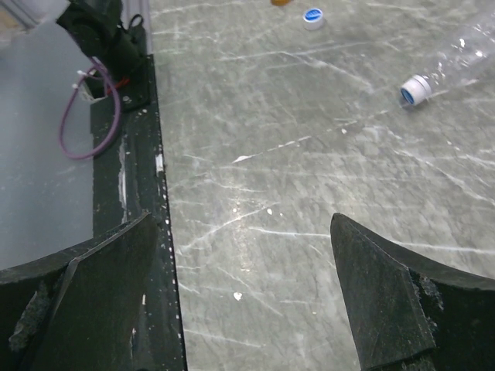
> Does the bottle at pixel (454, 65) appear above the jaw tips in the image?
Yes.
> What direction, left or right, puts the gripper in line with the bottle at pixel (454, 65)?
Hmm, right.
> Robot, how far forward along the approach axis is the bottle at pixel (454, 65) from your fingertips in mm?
288 mm more.
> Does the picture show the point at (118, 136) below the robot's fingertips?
No.
